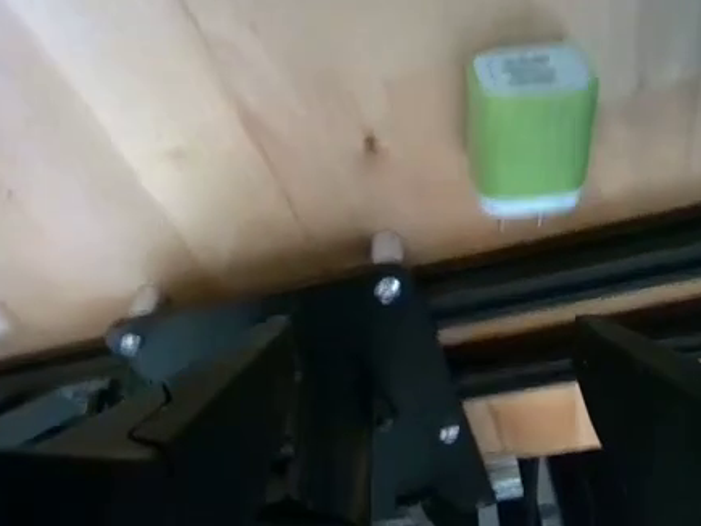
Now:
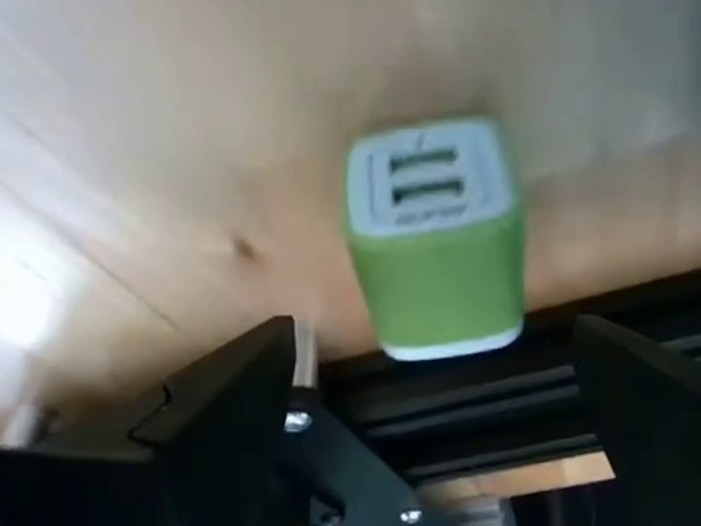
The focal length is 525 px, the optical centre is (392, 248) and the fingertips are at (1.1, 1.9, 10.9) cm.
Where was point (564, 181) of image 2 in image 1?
[614, 104]
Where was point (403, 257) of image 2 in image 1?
[513, 111]
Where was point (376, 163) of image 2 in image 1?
[494, 63]
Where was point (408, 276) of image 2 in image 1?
[514, 130]
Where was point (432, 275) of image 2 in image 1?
[530, 131]
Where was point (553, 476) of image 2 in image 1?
[567, 423]
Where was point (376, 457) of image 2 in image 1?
[441, 351]
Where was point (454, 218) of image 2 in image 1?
[549, 86]
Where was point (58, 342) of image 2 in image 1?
[200, 224]
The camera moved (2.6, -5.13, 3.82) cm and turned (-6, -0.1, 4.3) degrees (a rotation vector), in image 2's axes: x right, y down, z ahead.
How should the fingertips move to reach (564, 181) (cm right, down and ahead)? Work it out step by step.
In image 1: (614, 104)
Lens distortion: small
Corrected for the turn = (614, 104) rotated by (6, 0.1, -4.3) degrees = (609, 26)
Shift in y = 26 − 181 = -155 px
Pixels from centre = 26 − 248 = -222 px
Depth = (focal length × move down − pixels from centre × move ahead) / shift = (525 × (-5.13) − (-222) × 3.82) / (-155) = (-2693.25 − (-848.04)) / (-155) = -1845.21 / (-155) = 11.9 cm
Right of the camera = (x − centre x) × depth / focal length = (564 − 392) × 11.9 / 525 = 3.9 cm
Down from the camera = (y − centre y) × depth / focal length = (181 − 248) × 11.9 / 525 = -1.5 cm
From the fingertips = (right, down, depth) − fingertips = (3.9, -1.5, 11.9) − (1.1, 1.9, 10.9) = (2.8, -3.4, 1.0) cm
If I closed now, would that point be between the fingertips? no
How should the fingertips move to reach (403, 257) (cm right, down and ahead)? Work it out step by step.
In image 1: (513, 111)
Lens distortion: small
Corrected for the turn = (513, 111) rotated by (6, 0.1, -4.3) degrees = (505, 41)
Shift in y = 41 − 257 = -216 px
Pixels from centre = 41 − 248 = -207 px
Depth = (focal length × move down − pixels from centre × move ahead) / shift = (525 × (-5.13) − (-207) × 3.82) / (-216) = (-2693.25 − (-790.74)) / (-216) = -1902.51 / (-216) = 8.8 cm
Right of the camera = (x − centre x) × depth / focal length = (403 − 392) × 8.8 / 525 = 0.2 cm
Down from the camera = (y − centre y) × depth / focal length = (257 − 248) × 8.8 / 525 = 0.2 cm
From the fingertips = (right, down, depth) − fingertips = (0.2, 0.2, 8.8) − (1.1, 1.9, 10.9) = (-0.9, -1.7, -2.1) cm
If I closed now, would that point be between the fingertips? no
